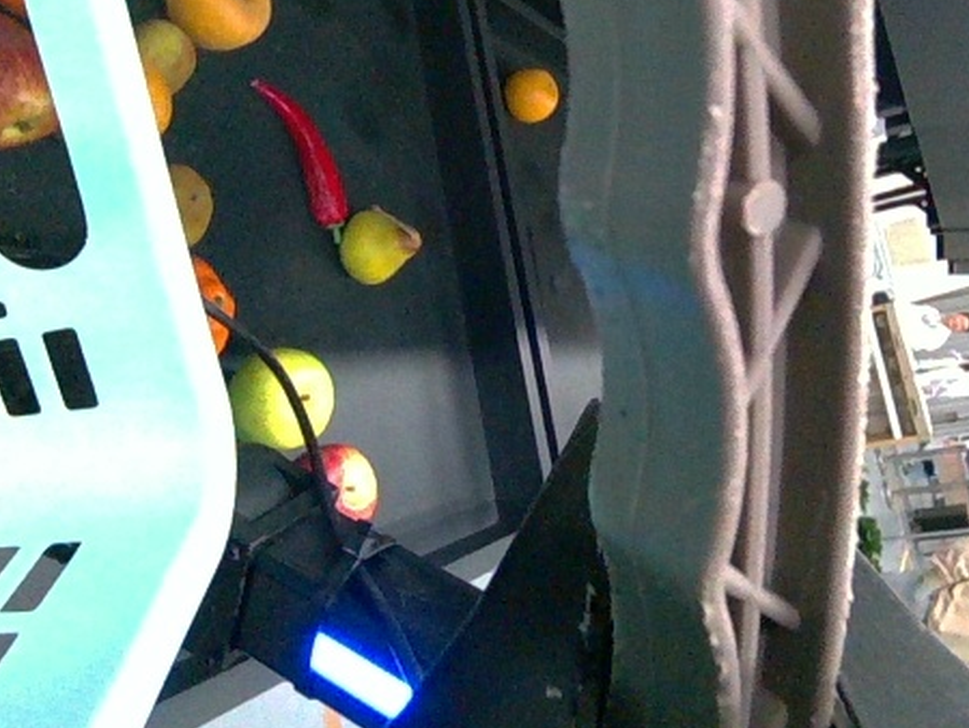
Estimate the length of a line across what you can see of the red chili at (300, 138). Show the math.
Real span ~ 13.8 cm
Endpoints: (275, 84), (340, 225)
Span in pixels = sqrt((340 - 275)**2 + (225 - 84)**2) = 155 px
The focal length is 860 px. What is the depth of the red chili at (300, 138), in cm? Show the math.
Distance from the camera = focal length * real span / span in pixels = 860 * 13.8 / 155 = 76.6 cm
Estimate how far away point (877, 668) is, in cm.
6.4
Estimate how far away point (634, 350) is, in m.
0.07
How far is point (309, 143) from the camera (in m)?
0.78
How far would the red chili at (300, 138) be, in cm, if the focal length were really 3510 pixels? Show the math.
Distance from the camera = focal length * real span / span in pixels = 3510 * 13.8 / 155 = 312.5 cm
